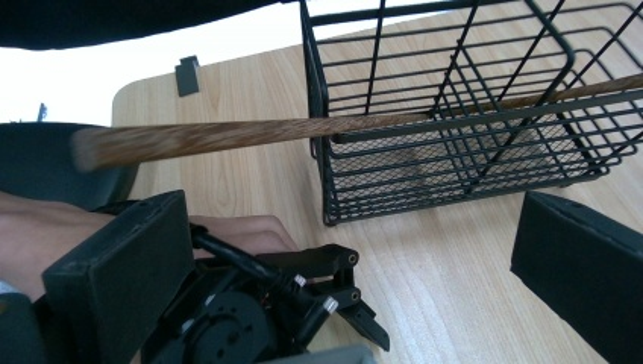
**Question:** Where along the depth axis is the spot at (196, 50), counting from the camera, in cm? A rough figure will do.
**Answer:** 117 cm

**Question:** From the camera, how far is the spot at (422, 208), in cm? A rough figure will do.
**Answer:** 24 cm

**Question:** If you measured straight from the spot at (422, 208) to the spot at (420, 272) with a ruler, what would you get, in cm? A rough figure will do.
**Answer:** 5 cm

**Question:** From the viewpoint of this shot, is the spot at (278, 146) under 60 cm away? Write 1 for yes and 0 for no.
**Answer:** 1

